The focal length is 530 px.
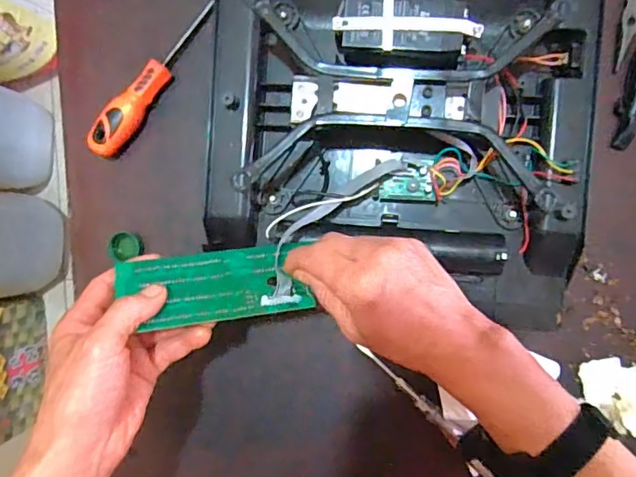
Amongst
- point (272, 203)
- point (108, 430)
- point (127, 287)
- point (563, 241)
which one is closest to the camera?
point (108, 430)

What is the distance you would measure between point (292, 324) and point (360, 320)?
189 millimetres

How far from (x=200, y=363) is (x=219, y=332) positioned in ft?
0.121

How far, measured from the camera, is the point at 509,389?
325 mm

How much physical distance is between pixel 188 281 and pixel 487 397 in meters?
0.227

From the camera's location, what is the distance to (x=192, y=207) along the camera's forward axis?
53.4 cm

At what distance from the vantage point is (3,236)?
3.518 feet

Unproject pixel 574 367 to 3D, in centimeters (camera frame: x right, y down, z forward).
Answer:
(24.4, 12.3, 49.3)

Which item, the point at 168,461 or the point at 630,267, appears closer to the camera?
the point at 630,267

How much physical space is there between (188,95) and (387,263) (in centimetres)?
29.4

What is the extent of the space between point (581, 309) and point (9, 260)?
3.438ft

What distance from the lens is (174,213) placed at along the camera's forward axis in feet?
1.754

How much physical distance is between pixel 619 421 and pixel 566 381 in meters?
0.055

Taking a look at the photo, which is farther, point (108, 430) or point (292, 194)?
point (292, 194)

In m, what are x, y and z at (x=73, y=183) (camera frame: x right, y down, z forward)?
(-0.249, -0.056, 0.549)

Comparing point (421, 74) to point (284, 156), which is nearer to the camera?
point (421, 74)

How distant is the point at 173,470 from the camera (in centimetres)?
53.8

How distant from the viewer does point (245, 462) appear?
53.9 cm

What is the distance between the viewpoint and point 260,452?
1.761 ft

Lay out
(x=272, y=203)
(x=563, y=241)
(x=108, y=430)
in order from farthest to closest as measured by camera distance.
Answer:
(x=272, y=203), (x=563, y=241), (x=108, y=430)

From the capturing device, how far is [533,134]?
46.5 centimetres

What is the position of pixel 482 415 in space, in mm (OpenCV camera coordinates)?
(105, 113, 334)

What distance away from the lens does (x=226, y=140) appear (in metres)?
0.484
